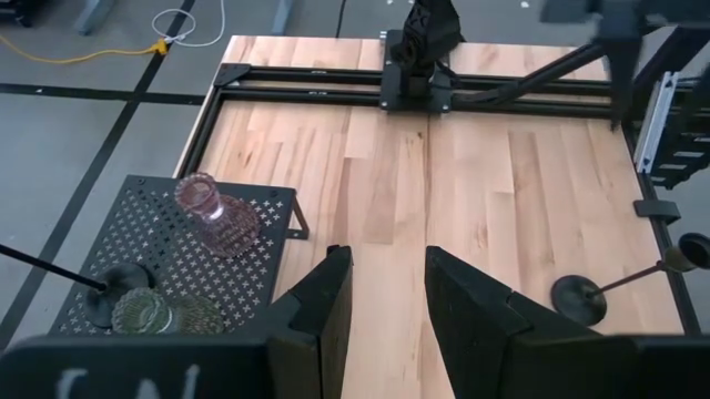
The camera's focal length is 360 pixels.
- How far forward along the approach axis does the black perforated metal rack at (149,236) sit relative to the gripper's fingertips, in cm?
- 27.4 centimetres
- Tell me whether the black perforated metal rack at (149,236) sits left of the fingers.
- yes
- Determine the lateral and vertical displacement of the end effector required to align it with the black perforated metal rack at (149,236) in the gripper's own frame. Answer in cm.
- left: 25.1 centimetres and down: 12.1 centimetres
